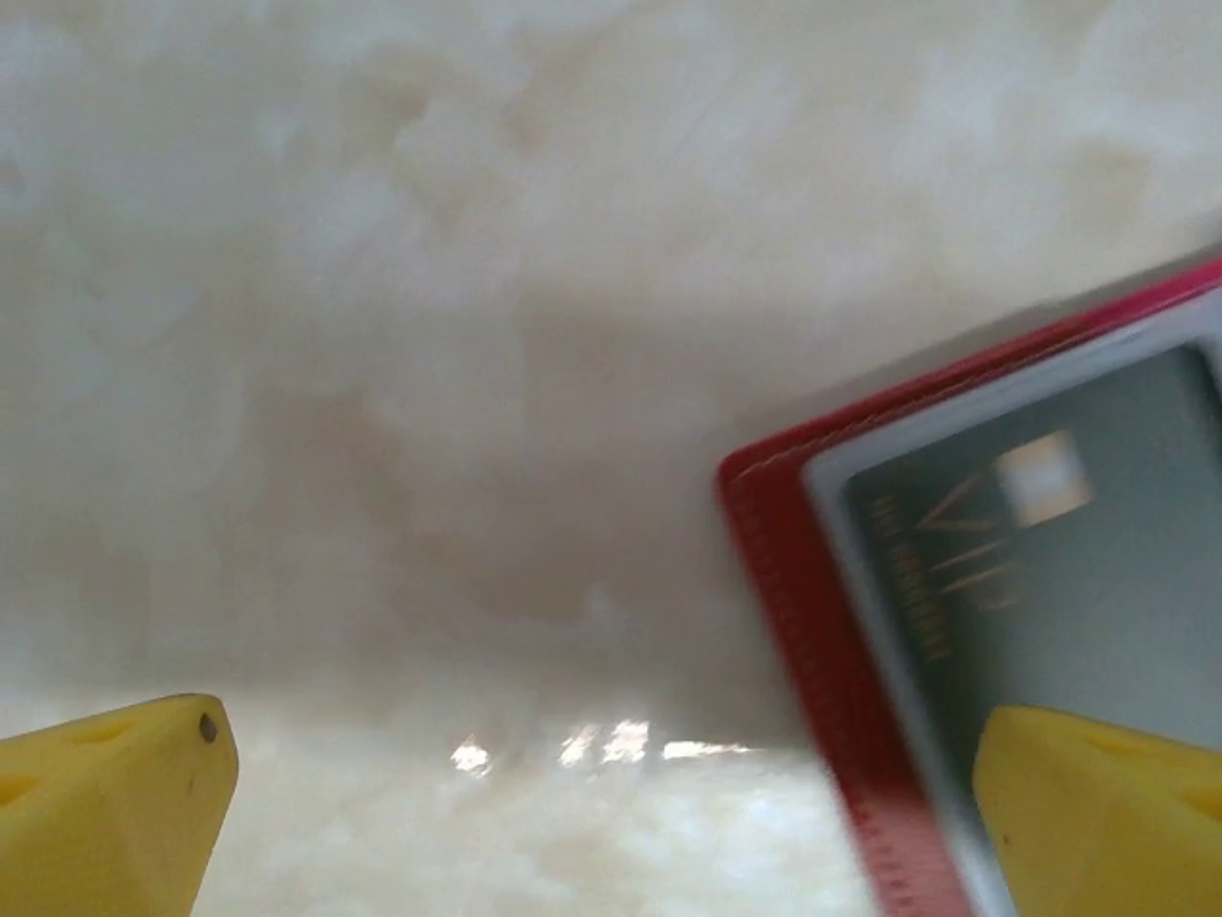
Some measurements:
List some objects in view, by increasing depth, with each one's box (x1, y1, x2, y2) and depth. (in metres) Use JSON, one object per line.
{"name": "dark gray card", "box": [846, 346, 1222, 793], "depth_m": 0.112}
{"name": "red leather card holder", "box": [718, 260, 1222, 917], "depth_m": 0.117}

